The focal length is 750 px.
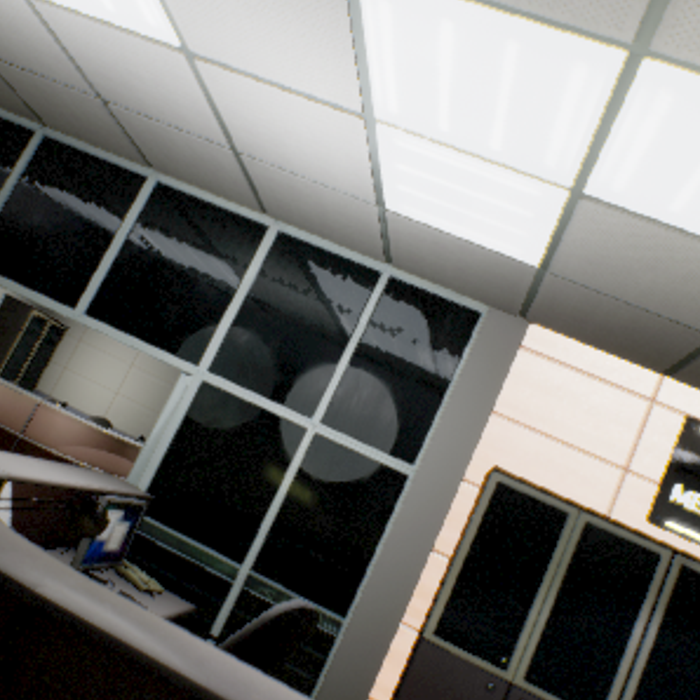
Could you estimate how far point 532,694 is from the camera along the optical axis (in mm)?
4187

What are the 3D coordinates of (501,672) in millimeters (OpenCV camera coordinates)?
(843, 1804, 4226)

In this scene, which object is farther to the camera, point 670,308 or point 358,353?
point 358,353

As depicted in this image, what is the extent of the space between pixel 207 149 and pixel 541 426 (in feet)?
9.38

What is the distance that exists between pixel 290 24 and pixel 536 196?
1.35 m

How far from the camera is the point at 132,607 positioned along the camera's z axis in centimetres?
184

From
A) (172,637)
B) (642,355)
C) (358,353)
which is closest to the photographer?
(172,637)

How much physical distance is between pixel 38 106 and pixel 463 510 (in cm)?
426

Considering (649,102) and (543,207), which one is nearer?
(649,102)

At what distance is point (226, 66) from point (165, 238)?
88.0 inches

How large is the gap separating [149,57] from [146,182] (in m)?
1.95

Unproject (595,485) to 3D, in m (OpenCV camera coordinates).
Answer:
(1.60, 0.88, 4.95)

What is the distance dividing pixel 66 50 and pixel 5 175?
198cm

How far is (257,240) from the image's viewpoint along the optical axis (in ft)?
18.4

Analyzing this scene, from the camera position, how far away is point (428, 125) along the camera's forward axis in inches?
131

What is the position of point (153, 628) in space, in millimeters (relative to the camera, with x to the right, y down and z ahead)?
(-460, 652, 1755)

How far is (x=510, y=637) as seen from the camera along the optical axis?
4.27 meters

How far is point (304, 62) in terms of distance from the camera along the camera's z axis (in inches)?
130

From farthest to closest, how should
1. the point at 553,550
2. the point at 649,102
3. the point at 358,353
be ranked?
the point at 358,353, the point at 553,550, the point at 649,102

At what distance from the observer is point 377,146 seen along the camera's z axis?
378cm

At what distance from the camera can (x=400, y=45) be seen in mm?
2871

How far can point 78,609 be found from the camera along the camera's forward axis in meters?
1.62

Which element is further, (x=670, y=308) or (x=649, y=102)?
(x=670, y=308)
